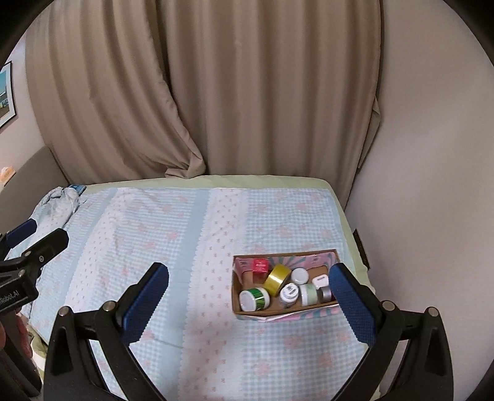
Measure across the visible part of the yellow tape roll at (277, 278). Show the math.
Physical size ≈ 8.8 cm
Edge pixels: (268, 292), (285, 265)
Size in the image = √((285 - 268)² + (292 - 265)²) = 32 px
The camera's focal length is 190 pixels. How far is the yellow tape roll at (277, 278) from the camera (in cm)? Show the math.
Distance from the camera = focal length × physical size / size in the image = 190 × 8.8 / 32 = 52.3 cm
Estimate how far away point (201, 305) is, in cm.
52.6
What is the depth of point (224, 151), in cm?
93.7
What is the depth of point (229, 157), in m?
0.971
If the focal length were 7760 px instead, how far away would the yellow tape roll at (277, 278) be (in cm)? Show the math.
Distance from the camera = focal length × physical size / size in the image = 7760 × 8.8 / 32 = 2134.0 cm
